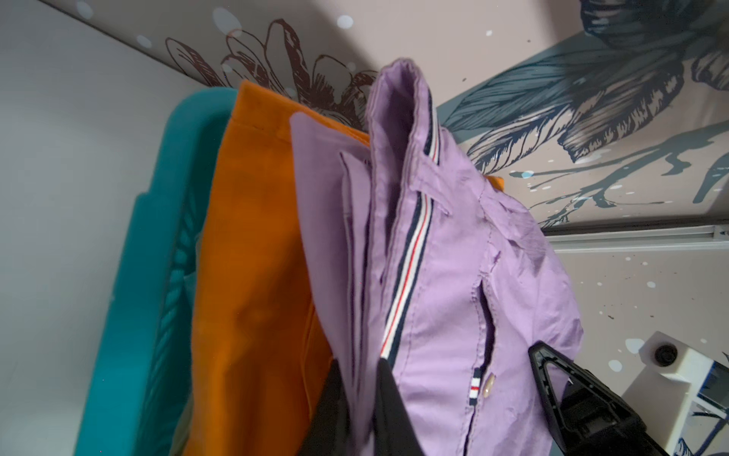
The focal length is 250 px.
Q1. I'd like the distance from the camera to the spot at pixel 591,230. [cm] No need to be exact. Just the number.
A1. 66

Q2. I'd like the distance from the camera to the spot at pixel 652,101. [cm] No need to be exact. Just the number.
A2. 25

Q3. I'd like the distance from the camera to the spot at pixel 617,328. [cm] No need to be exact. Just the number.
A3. 61

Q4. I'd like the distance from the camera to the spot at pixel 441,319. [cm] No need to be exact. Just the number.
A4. 15

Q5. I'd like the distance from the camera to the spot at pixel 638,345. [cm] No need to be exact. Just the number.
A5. 58

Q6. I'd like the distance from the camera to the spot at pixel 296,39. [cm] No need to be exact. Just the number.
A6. 20

